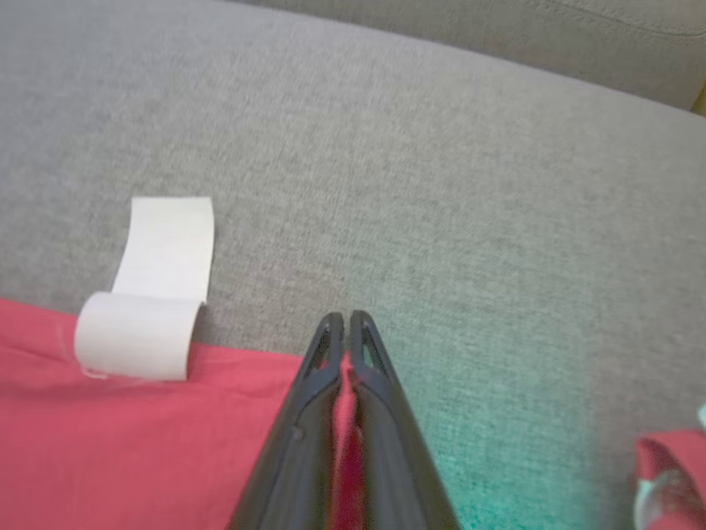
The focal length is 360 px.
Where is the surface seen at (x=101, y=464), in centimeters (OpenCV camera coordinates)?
(-6.0, 4.8, 8.0)

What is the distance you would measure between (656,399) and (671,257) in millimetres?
56

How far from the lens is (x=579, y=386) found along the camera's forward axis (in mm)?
105

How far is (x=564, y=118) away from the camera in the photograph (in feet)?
0.547

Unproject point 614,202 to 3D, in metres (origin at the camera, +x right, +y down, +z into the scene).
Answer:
(0.100, -0.024, 0.142)

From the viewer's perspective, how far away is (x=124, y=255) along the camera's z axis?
10.5 cm

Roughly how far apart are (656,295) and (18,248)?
206 millimetres

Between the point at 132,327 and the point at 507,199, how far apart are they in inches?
5.01

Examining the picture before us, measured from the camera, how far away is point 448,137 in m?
0.147

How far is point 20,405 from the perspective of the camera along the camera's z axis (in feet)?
0.275

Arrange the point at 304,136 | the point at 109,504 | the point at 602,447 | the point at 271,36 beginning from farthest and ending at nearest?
the point at 271,36, the point at 304,136, the point at 602,447, the point at 109,504

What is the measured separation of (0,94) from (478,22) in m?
0.284

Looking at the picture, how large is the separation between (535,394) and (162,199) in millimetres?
128

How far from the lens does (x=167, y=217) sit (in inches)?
4.42

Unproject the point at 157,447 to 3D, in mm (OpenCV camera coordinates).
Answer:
(-48, 45, 83)

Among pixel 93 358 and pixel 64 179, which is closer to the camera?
pixel 93 358

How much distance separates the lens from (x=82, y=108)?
0.431 ft

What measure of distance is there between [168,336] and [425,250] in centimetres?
8.0

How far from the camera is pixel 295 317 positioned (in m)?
0.103

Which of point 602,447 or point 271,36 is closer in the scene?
point 602,447

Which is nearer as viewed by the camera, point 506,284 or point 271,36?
point 506,284

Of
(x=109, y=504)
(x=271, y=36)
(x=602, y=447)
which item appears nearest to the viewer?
(x=109, y=504)

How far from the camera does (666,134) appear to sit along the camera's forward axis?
6.85 inches
